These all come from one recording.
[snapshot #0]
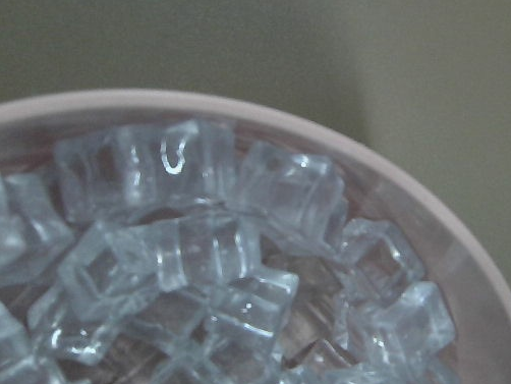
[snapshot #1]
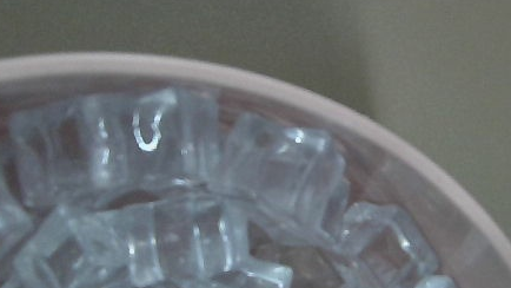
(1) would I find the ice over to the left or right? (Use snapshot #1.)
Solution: left
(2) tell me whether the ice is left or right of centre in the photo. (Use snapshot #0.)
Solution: left
